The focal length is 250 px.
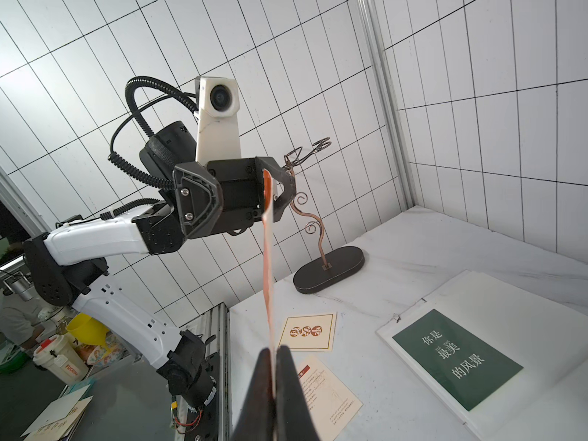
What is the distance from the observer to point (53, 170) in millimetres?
604

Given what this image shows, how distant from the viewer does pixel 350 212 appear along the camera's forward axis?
0.864 meters

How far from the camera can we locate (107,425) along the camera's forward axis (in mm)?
563

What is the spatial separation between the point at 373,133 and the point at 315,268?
0.445 meters

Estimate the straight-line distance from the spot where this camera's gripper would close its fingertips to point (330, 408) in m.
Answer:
0.426

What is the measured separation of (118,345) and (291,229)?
2.203ft

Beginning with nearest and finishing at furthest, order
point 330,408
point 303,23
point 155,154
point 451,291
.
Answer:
point 155,154
point 330,408
point 451,291
point 303,23

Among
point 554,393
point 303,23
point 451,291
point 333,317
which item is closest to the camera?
point 554,393

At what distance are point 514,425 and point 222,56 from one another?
85.7 centimetres

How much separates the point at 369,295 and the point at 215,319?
0.463 m

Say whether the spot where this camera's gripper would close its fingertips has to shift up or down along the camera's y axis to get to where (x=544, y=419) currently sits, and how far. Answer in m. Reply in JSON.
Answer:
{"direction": "down", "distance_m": 0.175}

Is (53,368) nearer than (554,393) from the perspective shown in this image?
No

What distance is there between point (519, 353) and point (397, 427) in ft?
0.679

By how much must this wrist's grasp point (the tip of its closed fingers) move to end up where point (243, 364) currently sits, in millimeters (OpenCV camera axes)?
(-115, 267, 481)

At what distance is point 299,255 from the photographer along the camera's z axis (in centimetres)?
84.9

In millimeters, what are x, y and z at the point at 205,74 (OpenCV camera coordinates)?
(-241, -366, 647)

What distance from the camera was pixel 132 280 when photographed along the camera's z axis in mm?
709

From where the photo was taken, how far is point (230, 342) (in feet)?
2.157

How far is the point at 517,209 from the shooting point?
0.574 meters

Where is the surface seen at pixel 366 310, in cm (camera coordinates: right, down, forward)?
(16.5, 19.3, 58.5)

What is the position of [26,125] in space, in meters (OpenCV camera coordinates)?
(-0.677, -0.223, 0.567)

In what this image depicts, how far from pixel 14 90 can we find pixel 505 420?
110.7 centimetres

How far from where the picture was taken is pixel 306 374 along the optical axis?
0.500 m

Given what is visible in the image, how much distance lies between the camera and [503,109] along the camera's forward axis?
51.3 centimetres

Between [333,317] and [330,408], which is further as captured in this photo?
[333,317]

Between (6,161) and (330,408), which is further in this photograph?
(6,161)

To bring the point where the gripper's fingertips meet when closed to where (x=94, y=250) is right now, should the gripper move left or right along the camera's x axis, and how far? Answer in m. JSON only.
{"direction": "left", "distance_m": 0.305}
